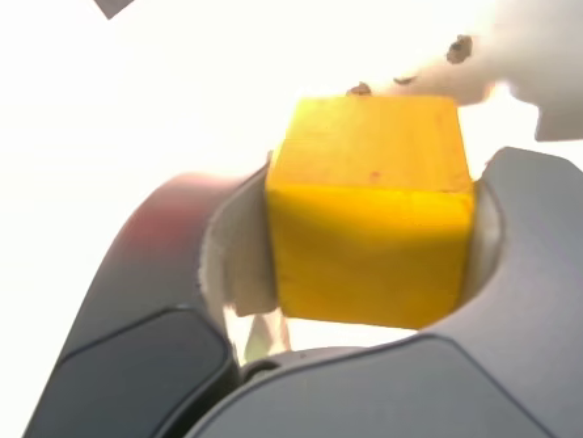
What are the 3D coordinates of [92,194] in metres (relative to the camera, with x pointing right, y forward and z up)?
(-0.099, 0.251, 0.012)

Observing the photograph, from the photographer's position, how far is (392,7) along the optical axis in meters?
0.18

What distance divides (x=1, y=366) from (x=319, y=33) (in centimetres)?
31.8

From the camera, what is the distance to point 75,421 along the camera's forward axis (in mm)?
63

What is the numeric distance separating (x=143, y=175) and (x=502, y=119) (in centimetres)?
15.7

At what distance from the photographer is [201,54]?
0.20 m

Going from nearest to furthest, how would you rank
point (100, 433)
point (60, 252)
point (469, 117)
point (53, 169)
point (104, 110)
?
1. point (100, 433)
2. point (469, 117)
3. point (104, 110)
4. point (53, 169)
5. point (60, 252)

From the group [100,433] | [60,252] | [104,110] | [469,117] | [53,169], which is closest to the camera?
[100,433]

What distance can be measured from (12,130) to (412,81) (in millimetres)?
186

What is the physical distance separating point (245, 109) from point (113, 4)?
66mm

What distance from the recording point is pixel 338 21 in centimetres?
18.2

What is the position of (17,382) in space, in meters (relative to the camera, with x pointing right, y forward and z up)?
(-0.192, 0.358, -0.114)

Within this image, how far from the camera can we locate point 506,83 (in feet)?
0.60

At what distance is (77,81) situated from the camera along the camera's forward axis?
0.716 feet

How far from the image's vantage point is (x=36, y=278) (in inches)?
11.59

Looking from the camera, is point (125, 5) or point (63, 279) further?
point (63, 279)

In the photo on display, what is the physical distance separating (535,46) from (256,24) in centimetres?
9.9

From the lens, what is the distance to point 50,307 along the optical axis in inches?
12.03

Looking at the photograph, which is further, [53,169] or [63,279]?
[63,279]

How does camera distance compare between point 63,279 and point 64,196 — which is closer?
point 64,196

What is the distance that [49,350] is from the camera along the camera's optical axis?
33.0cm

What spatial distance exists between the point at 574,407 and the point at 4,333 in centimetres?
35.4

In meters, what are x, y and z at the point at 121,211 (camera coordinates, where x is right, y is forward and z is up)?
(-0.085, 0.253, 0.004)
